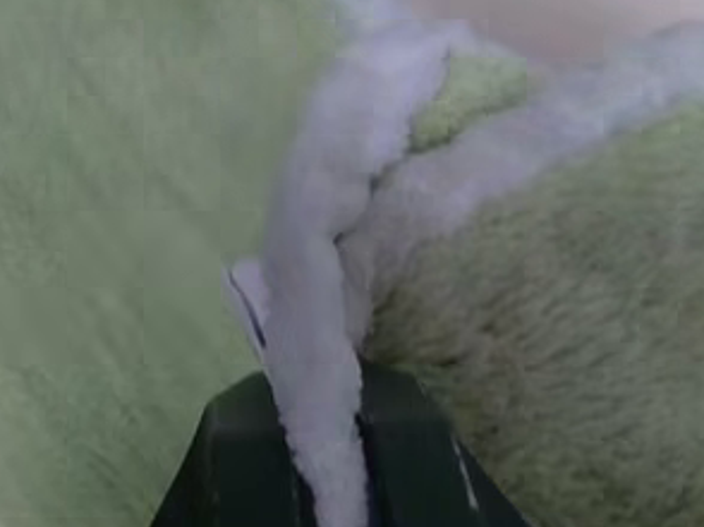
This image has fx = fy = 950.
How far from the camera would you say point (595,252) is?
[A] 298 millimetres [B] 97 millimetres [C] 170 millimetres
B
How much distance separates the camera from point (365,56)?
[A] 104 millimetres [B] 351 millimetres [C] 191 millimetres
A
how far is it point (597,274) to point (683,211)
11 millimetres.
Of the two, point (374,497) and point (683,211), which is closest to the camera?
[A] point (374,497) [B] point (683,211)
A
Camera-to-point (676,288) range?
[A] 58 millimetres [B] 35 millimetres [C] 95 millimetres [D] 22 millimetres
C
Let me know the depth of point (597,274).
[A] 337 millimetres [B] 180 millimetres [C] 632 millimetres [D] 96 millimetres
D
